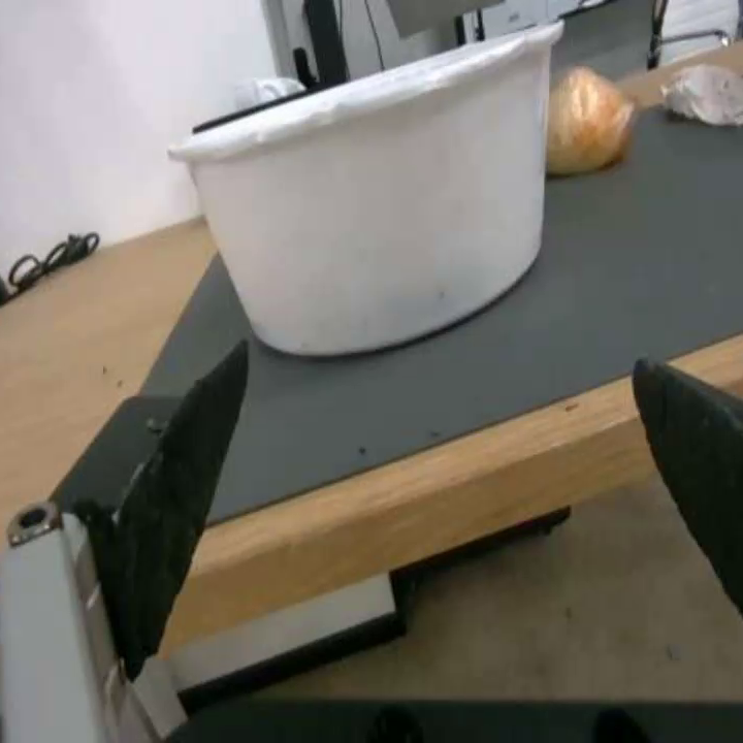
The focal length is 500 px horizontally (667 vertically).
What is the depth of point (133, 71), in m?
0.704
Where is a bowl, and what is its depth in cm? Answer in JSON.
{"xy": [380, 195], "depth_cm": 21.1}
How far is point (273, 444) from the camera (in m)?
0.219
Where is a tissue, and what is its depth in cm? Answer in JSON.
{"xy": [725, 94], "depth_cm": 44.4}
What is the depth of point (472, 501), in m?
0.184
